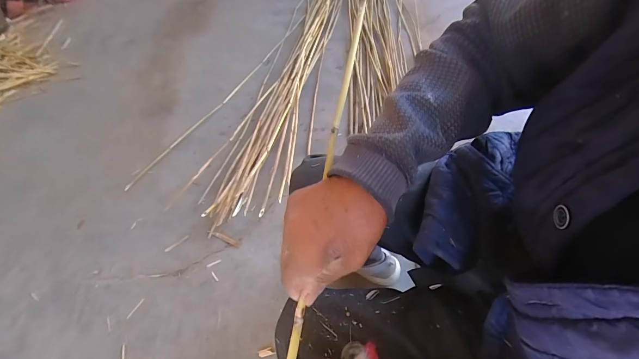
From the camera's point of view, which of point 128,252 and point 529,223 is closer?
point 529,223

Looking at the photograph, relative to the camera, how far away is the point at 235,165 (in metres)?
1.055

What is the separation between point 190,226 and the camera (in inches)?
38.97

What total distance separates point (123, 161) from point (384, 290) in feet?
4.246

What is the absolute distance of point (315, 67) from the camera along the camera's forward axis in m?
1.449

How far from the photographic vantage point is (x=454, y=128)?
0.939 feet

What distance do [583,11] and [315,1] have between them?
1.702m

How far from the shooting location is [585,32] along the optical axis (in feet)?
0.744

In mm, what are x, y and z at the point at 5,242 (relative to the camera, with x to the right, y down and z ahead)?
(-1043, 210, 1029)

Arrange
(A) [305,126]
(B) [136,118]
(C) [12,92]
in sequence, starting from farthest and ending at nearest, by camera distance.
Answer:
(C) [12,92] > (B) [136,118] > (A) [305,126]

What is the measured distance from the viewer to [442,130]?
28.4 cm

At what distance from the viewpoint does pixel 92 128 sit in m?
1.333

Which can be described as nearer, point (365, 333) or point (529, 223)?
point (529, 223)

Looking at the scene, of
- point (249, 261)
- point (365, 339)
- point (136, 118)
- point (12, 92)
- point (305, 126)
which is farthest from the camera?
point (12, 92)

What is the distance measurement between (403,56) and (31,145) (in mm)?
1690

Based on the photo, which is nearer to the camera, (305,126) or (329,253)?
(329,253)

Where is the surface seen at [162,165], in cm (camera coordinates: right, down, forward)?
(-58.3, -5.4, 115.1)

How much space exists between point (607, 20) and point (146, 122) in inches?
59.80

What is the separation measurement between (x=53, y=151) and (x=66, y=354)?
0.876 m

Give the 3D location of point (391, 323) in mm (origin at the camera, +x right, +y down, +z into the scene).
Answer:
(86, 174, 374)

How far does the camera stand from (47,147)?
51.07 inches

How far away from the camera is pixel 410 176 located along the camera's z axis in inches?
10.14

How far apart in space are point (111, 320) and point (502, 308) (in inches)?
36.98
